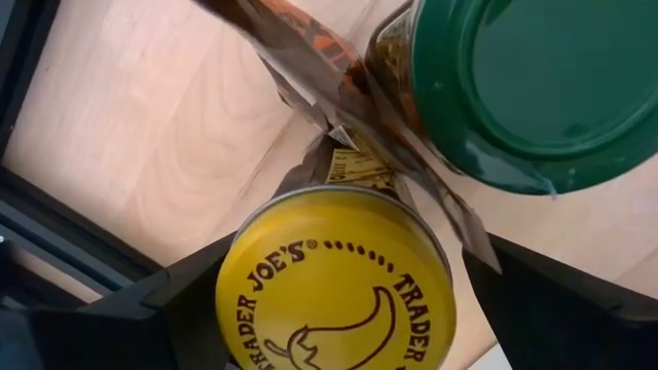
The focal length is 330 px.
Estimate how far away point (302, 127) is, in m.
0.160
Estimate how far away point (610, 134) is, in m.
0.049
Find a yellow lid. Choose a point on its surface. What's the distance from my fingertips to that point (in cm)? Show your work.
Where the fingertips would meet: pixel (362, 247), depth ≈ 11.0 cm
Yellow lid: pixel (334, 298), depth ≈ 6.0 cm
Ahead = object depth − fingertip depth = 6.0 − 11.0 = -5.0 cm
Right of the fingertips ≈ -1.0 cm
Down from the fingertips ≈ 0.1 cm
Distance = √(ahead² + right² + down²) = √((-5.0)² + (-1.0)² + 0.1²) = 5.1 cm
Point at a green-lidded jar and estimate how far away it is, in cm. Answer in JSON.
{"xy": [524, 75], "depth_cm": 4.8}
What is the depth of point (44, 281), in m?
0.189
